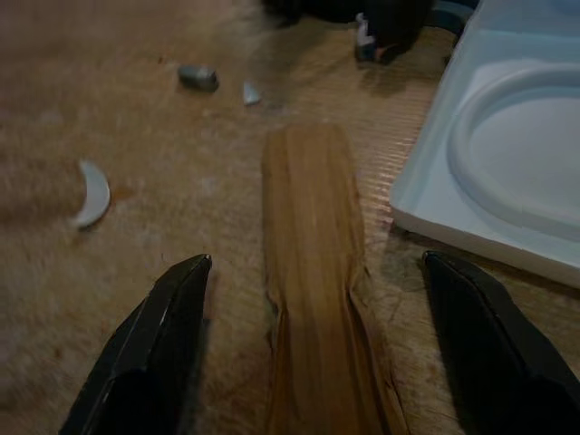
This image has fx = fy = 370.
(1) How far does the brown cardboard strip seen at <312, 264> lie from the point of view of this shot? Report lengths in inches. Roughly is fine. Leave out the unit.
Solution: 4
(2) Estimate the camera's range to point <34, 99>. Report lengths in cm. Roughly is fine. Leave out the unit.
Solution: 21
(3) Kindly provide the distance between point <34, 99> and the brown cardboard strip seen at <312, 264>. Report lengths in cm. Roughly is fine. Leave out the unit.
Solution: 19
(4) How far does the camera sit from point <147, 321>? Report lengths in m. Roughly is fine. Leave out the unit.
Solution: 0.07
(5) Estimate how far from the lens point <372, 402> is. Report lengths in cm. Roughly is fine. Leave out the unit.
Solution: 9
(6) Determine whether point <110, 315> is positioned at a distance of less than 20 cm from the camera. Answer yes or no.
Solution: yes
